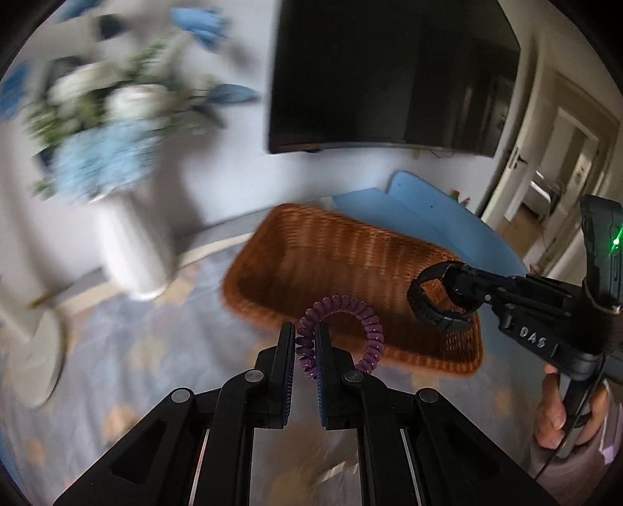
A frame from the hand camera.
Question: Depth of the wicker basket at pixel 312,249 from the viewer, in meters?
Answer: Close to 0.349 m.

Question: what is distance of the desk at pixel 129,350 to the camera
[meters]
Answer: The depth is 0.214 m.

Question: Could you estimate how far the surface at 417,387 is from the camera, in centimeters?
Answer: Approximately 23.1 cm.

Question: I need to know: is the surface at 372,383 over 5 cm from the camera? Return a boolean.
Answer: true

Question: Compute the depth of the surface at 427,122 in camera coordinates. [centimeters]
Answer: Roughly 33.5 cm.

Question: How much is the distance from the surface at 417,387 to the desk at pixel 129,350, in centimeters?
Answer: Around 34.2 cm, point to point.

